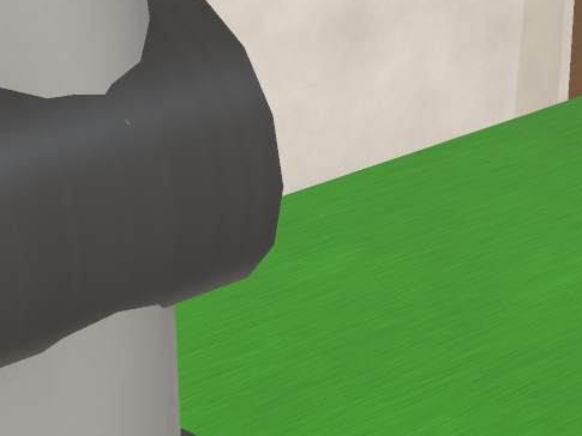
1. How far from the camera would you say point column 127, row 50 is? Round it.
about 0.26 m
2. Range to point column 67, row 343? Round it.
about 0.26 m
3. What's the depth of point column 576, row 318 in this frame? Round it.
about 0.43 m
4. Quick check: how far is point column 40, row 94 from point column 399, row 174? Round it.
about 0.27 m
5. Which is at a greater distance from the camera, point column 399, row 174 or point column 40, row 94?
point column 399, row 174
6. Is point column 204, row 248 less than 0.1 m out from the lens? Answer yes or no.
no
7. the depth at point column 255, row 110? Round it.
about 0.26 m
